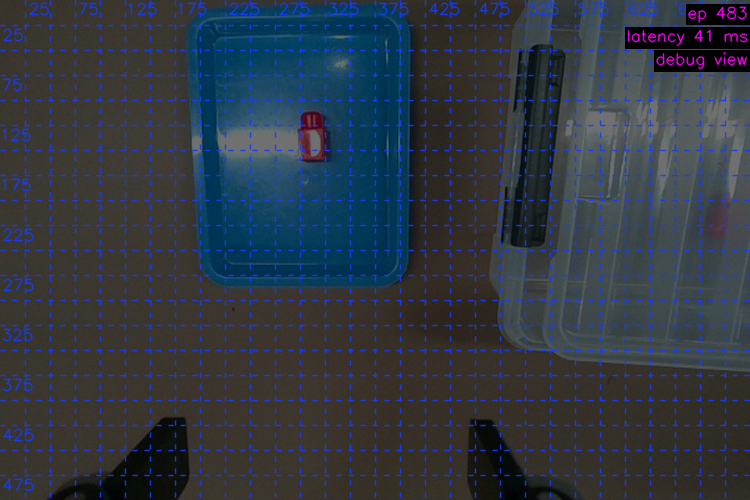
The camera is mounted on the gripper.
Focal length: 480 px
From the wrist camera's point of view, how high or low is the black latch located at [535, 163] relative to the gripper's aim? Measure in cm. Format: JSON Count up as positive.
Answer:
{"up_cm": 13.1}
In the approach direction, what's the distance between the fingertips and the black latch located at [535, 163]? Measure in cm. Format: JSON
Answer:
{"estimate_cm": 28.4}
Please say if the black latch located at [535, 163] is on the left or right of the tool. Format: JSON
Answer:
{"estimate": "right"}
